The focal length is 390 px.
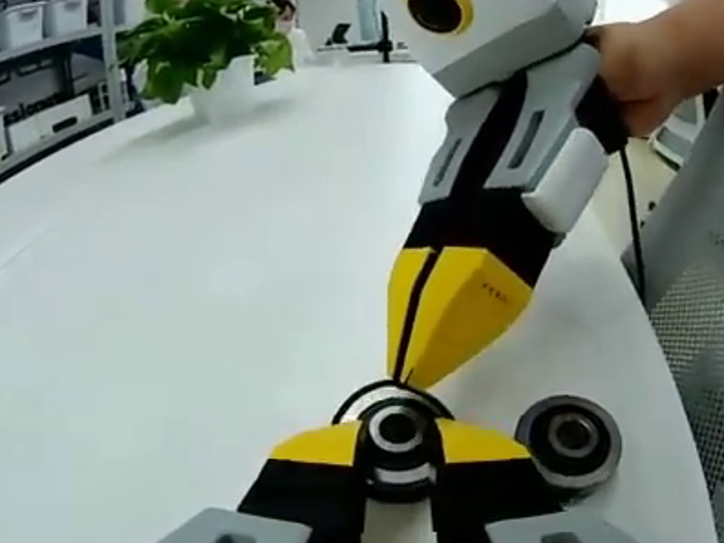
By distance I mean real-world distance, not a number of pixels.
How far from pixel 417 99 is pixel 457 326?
75.6cm

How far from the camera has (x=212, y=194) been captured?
38.2 centimetres

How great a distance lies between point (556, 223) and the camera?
0.344 feet

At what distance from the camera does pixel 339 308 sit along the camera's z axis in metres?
0.219

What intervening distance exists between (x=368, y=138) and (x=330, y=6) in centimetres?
503.3

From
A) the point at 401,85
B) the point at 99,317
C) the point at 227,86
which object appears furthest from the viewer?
the point at 401,85

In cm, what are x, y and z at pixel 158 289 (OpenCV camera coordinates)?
(-14.5, 1.5, 24.6)

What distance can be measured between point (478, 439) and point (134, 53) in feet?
2.583

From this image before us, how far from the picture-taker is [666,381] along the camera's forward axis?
0.142 meters

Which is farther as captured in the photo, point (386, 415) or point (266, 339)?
point (266, 339)

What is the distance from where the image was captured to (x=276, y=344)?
0.651 ft

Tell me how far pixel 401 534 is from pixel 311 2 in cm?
562.4

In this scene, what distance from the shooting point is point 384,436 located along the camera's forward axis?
4.99 inches

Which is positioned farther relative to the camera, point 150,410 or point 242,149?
point 242,149

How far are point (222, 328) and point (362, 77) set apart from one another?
1165 mm

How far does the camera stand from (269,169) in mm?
432

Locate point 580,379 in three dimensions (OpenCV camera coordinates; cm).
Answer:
(10.1, 5.3, 15.7)

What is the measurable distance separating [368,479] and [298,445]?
0.034 m

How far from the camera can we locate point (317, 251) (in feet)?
0.890

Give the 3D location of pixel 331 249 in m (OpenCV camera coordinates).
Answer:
(-0.021, -0.015, 0.272)

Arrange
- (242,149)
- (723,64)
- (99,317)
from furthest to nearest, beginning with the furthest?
(242,149), (99,317), (723,64)

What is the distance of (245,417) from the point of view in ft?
0.525
